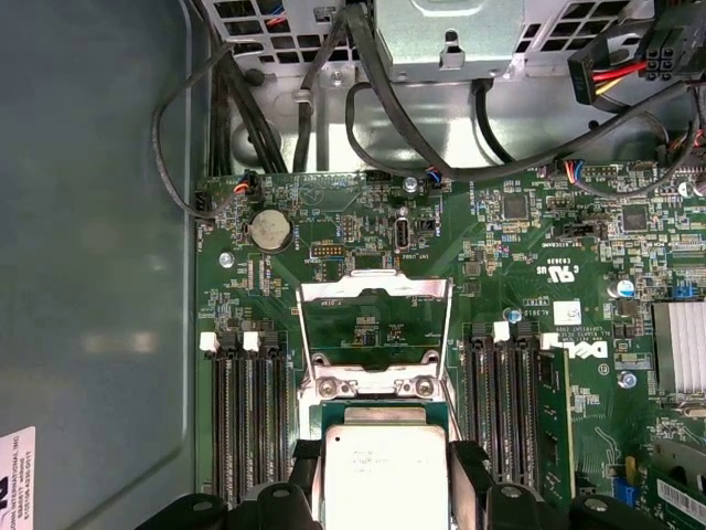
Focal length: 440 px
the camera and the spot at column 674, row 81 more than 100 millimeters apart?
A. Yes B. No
A. Yes

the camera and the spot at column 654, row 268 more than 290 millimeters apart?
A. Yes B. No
B. No

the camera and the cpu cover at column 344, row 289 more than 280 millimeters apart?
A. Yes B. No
B. No

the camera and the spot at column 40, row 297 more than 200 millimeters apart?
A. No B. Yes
A. No

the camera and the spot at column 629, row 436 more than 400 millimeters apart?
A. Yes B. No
B. No

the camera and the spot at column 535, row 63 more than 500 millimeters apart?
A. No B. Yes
A. No

